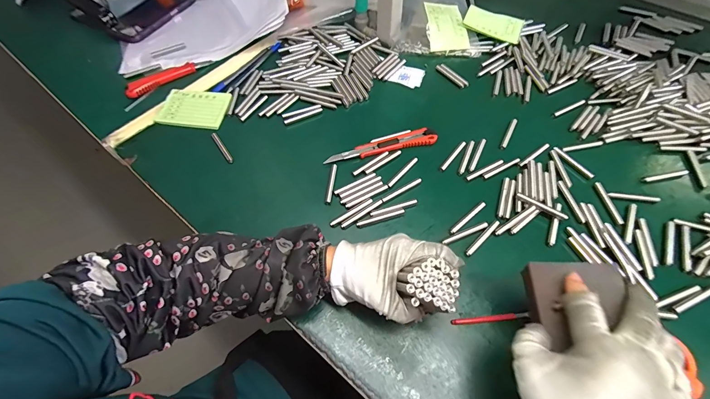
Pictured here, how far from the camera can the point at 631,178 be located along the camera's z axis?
41.7 cm

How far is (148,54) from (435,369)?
67.5cm

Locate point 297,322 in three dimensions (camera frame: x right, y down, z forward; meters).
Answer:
(-0.058, 0.124, 0.333)

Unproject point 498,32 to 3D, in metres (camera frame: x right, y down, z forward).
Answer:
(0.245, -0.285, 0.567)

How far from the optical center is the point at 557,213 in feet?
1.261

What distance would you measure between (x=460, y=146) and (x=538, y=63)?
0.772 ft

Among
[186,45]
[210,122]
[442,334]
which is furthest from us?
[186,45]

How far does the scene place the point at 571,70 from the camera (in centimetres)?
52.6

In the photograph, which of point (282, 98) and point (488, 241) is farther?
point (282, 98)

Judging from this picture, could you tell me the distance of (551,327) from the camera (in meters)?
0.253

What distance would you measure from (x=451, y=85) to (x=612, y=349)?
416mm

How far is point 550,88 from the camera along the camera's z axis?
20.04 inches

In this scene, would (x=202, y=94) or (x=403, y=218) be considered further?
(x=202, y=94)

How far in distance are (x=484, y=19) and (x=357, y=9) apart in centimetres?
22.4

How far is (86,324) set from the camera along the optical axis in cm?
22.7

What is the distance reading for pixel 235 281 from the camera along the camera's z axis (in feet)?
0.979

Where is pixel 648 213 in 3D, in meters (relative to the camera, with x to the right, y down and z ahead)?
(0.347, 0.016, 0.389)

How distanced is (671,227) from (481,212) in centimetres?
21.6

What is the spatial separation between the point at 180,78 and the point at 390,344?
1.696 feet

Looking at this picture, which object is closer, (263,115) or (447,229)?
(447,229)

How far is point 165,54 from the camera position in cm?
58.5

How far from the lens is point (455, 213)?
1.293 feet

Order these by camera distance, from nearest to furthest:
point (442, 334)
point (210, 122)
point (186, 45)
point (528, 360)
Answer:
point (528, 360) → point (442, 334) → point (210, 122) → point (186, 45)
